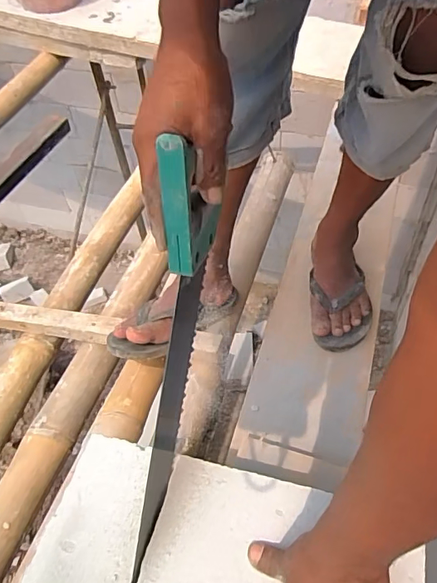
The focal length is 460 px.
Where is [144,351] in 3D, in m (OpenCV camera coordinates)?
(-0.108, 0.089, 0.678)

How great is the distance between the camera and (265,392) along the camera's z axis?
732mm

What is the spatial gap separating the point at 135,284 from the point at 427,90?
1.930 ft

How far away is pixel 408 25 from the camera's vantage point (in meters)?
0.47

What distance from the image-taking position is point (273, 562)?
1.292 ft

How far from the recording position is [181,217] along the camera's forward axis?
14.75 inches

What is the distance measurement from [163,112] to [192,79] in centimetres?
3.0

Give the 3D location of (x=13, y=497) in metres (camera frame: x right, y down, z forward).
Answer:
(-0.295, 0.296, 0.652)

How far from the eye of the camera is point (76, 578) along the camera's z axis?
1.356ft

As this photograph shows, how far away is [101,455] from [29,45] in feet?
5.34

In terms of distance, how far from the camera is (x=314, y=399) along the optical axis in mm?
708

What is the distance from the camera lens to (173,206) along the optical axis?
0.37m

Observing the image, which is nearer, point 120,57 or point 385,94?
point 385,94

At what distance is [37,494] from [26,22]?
1519 millimetres

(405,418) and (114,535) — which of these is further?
(114,535)

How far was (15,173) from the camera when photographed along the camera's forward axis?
1.28 m

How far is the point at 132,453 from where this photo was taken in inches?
19.24

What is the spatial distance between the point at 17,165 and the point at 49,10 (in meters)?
0.59

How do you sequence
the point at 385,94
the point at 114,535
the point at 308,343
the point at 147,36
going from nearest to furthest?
the point at 114,535
the point at 385,94
the point at 308,343
the point at 147,36

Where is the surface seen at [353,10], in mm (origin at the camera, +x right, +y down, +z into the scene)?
(356, -737, 1263)

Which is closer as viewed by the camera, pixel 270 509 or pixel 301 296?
pixel 270 509

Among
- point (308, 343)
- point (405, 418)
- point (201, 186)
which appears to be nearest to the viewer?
point (405, 418)

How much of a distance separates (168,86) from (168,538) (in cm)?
39.6
